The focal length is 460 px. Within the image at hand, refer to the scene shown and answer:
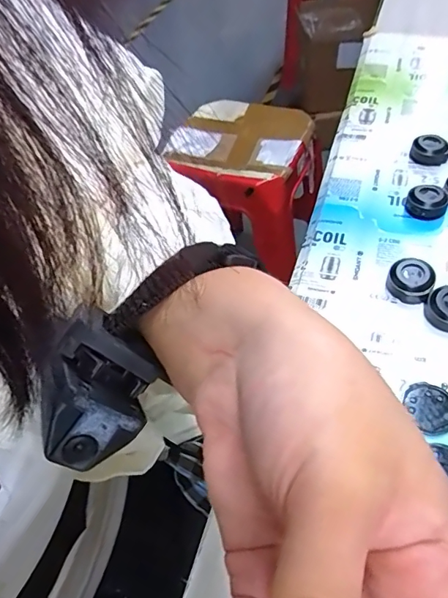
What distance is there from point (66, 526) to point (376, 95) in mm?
446

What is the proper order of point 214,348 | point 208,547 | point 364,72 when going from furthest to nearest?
point 364,72 → point 208,547 → point 214,348

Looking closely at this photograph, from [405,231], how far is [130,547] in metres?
0.280

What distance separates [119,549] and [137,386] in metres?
0.144

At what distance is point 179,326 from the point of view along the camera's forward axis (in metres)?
0.160

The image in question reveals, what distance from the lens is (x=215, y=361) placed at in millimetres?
140

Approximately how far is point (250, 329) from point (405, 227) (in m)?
0.251

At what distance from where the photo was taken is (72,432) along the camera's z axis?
15.7 centimetres

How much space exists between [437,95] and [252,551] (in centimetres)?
45.8

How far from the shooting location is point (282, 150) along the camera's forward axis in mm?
927

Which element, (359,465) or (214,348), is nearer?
(359,465)

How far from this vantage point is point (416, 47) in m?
0.486

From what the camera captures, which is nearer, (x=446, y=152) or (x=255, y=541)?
(x=255, y=541)

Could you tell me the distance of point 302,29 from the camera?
1.635m

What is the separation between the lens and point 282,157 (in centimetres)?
92.2

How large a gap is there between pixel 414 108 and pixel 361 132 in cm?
6.3

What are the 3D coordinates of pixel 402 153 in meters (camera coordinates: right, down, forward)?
(0.152, -0.122, 0.384)

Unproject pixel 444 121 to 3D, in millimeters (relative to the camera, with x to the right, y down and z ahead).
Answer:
(201, -160, 412)

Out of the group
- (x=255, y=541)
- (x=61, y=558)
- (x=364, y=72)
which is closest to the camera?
(x=255, y=541)

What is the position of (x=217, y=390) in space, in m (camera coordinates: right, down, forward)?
(-0.002, 0.027, 0.133)

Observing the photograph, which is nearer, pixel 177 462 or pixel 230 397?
pixel 230 397

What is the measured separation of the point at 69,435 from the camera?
0.157 metres

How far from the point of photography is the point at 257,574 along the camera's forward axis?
116 mm
